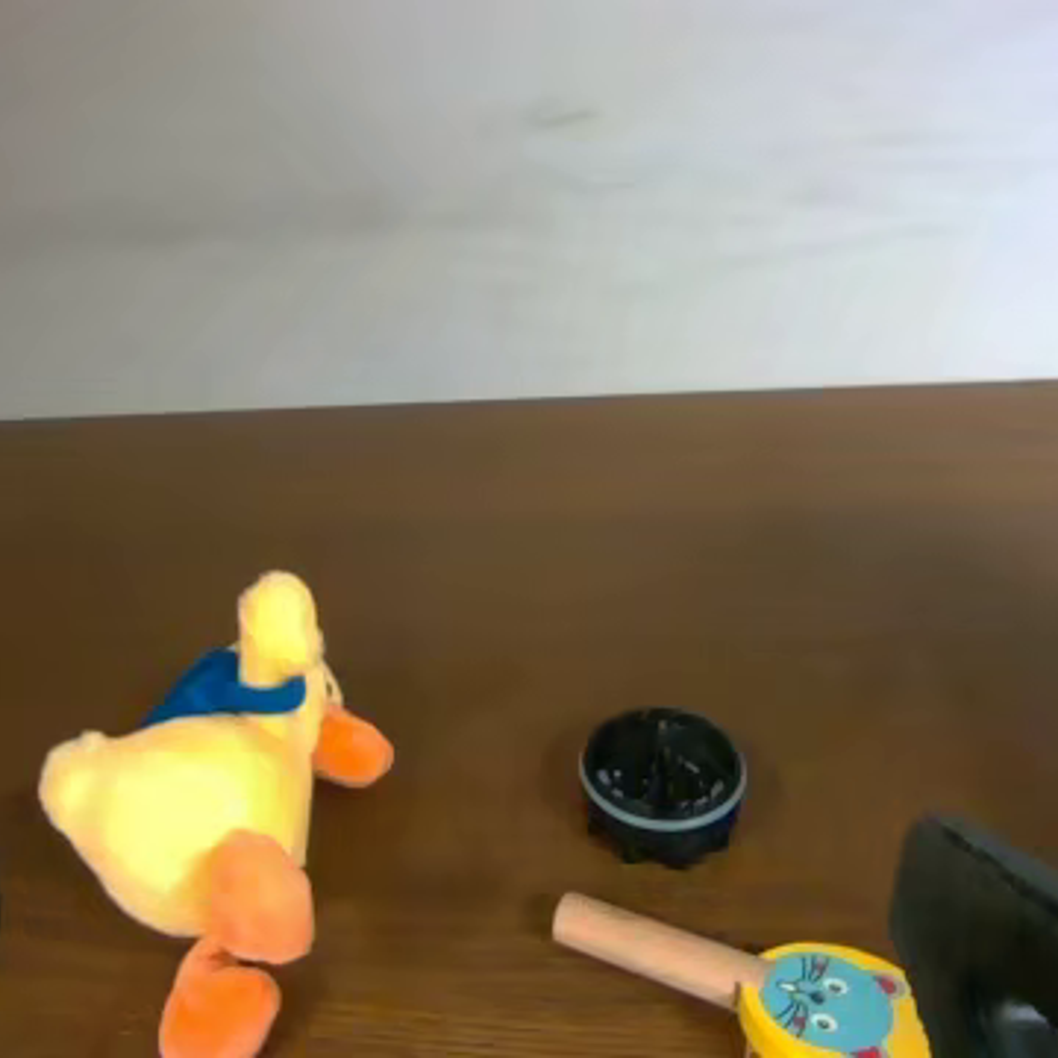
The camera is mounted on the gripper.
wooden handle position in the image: (653, 947)
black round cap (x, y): (662, 786)
